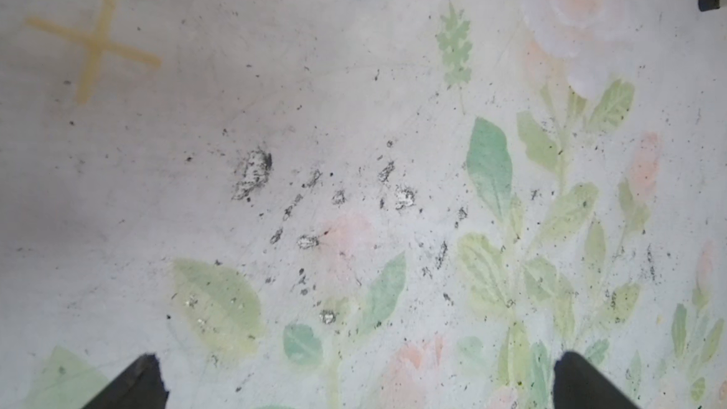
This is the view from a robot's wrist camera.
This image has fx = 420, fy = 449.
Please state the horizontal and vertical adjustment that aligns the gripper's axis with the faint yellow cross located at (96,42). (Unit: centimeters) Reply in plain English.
The sideways and vertical offset from the gripper's axis to the faint yellow cross located at (96,42) is 7.7 centimeters left and 5.8 centimeters up.

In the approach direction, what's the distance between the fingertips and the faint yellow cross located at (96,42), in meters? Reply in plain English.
Along the gripper's pointing direction, the faint yellow cross located at (96,42) lies ahead of the fingertips by 0.058 meters.

